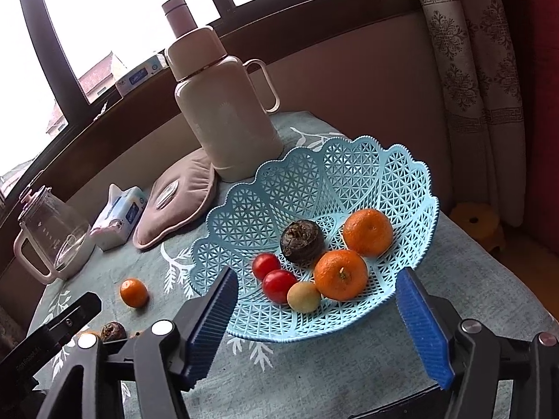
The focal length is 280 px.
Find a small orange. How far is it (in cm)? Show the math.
Pixel: (341, 271)
Endpoints: (313, 275), (367, 275)
Span in the image = 367 − 313 = 54 px
True span ≈ 3.9 cm
Distance = focal length × true span / span in the image = 280 × 3.9 / 54 = 20.2 cm
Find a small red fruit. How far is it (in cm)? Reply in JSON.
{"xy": [275, 285], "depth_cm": 21.7}
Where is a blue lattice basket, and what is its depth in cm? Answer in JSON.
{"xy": [323, 184], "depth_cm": 30.4}
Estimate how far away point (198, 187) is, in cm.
40.1
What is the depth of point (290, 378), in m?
0.173
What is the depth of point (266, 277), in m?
0.225
